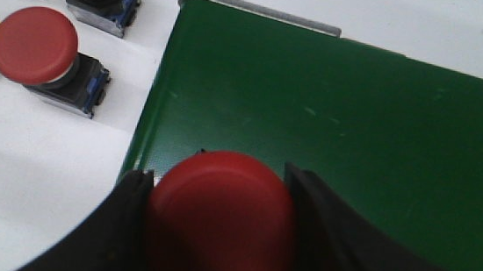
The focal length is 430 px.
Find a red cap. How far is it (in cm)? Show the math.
Location: (35, 40)
Opposite edges: (34, 7), (34, 84)
Apparent size = 84 - 7 = 77 px
Real size ~ 3.6 cm
Distance = focal length * real size / apparent size = 430 * 3.6 / 77 = 20.1 cm
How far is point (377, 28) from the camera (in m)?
0.29
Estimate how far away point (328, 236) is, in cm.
8.7
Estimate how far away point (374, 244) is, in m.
0.08
